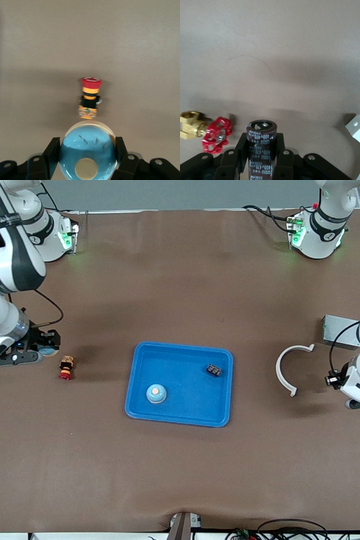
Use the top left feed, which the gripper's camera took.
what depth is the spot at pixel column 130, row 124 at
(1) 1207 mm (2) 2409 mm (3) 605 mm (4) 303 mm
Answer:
(4)
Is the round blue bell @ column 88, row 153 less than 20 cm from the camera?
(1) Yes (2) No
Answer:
(1)
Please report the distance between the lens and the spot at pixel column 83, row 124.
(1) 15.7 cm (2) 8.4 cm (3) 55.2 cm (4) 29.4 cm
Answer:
(1)
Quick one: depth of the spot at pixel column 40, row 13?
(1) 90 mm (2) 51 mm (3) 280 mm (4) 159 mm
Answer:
(3)
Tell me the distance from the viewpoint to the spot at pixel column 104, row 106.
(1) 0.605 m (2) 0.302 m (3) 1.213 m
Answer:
(2)
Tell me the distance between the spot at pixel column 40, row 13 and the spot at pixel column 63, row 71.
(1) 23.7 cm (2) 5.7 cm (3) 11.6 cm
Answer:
(3)
